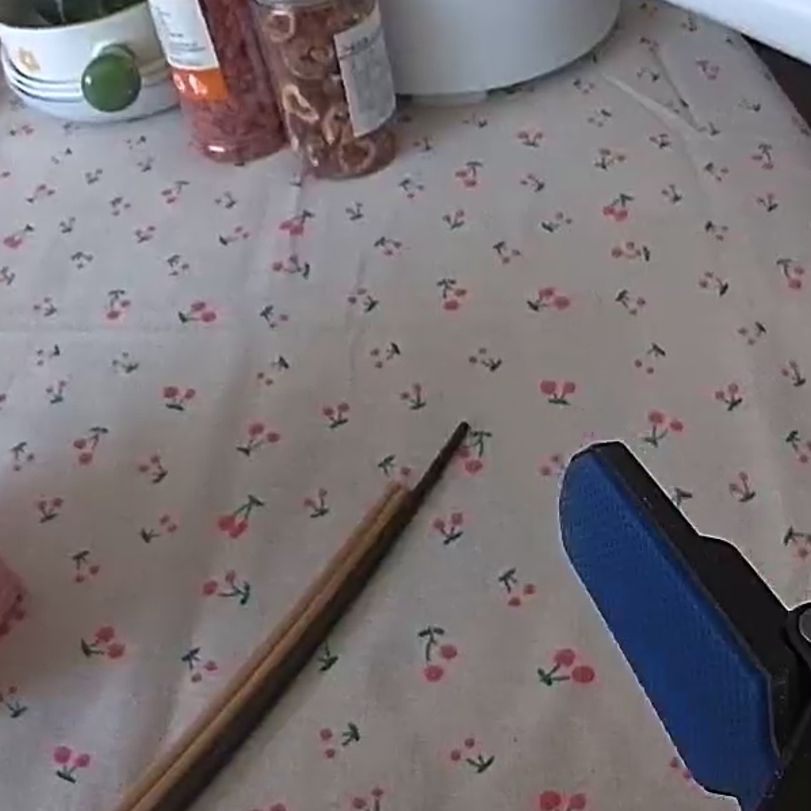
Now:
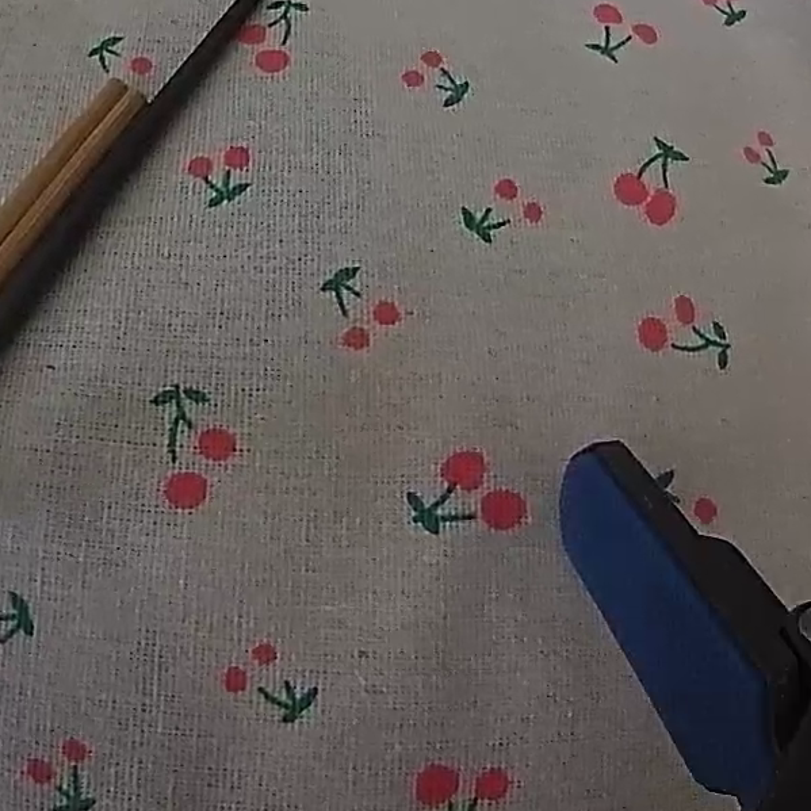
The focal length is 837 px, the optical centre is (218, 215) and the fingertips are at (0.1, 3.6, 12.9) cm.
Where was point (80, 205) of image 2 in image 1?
[381, 543]
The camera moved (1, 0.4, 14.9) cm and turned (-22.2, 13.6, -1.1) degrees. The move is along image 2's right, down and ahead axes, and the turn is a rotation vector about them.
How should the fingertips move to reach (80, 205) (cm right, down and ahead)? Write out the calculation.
Same point in image 1: (381, 543)
Lens distortion: too large to triangulate
Depth by eye ≈ 13.6 cm
Right of the camera = (x - centre x) × depth / focal length = (80 - 218) × 13.6 / 837 = -2.2 cm
Down from the camera = (y - centre y) × depth / focal length = (205 - 215) × 13.6 / 837 = -0.2 cm
From the fingertips = (right, down, depth) - fingertips = (-2.2, -0.2, 13.6) - (0.1, 3.6, 12.9) = (-2.3, -3.8, 0.7) cm
Would closing now pinch that exact spot? no
